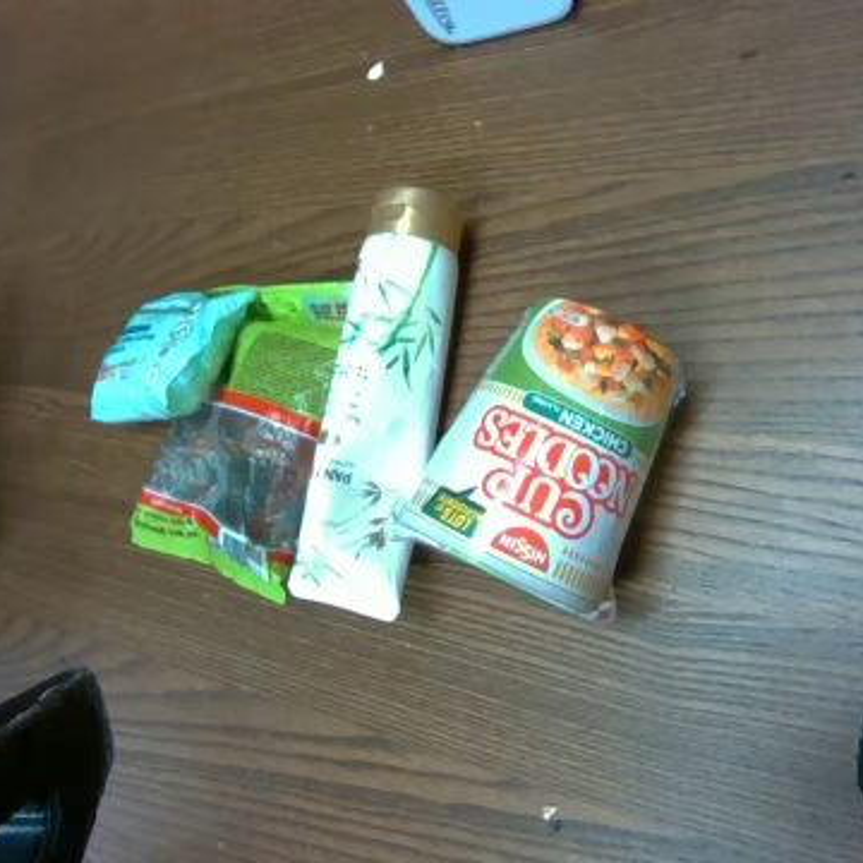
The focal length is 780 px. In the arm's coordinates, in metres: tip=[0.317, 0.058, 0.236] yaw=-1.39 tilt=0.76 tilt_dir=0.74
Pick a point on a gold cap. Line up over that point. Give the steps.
Gold cap: pixel (415, 212)
Going straight down, the gripper lands at: (760, 625)
Gap right in the picture ≈ -0.144 m
Gap up in the picture ≈ 0.192 m
Picture right, in the arm's axes = (cos(yaw), sin(yaw)) = (cos(-1.39), sin(-1.39)) = (0.180, -0.984)
Picture up, in the arm's axes = (-sin(yaw), cos(yaw)) = (0.984, 0.180)
Move = gap right × picture right + gap up × picture up = -0.144 × (0.180, -0.984) + 0.192 × (0.984, 0.180) = (0.163, 0.176) m
New position = tip + move = (0.317, 0.058) + (0.163, 0.176) = (0.480, 0.234) m
Length of the move = √(0.163² + 0.176²) = 0.240 m
Lined up already (within 0.02 m)? 0.240 ≥ 0.02, so no
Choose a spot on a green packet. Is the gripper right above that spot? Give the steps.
Green packet: pixel (224, 499)
Going straight down, the gripper lands at: (760, 625)
Gap right in the picture ≈ -0.267 m
Gap up in the picture ≈ 0.058 m
Picture right, in the arm's axes = (cos(yaw), sin(yaw)) = (cos(-1.39), sin(-1.39)) = (0.180, -0.984)
Picture up, in the arm's axes = (-sin(yaw), cos(yaw)) = (0.984, 0.180)
Move = gap right × picture right + gap up × picture up = -0.267 × (0.180, -0.984) + 0.058 × (0.984, 0.180) = (0.009, 0.273) m
New position = tip + move = (0.317, 0.058) + (0.009, 0.273) = (0.326, 0.331) m
Length of the move = √(0.009² + 0.273²) = 0.273 m
Lined up (within 0.02 m)? 0.273 ≥ 0.02, so no
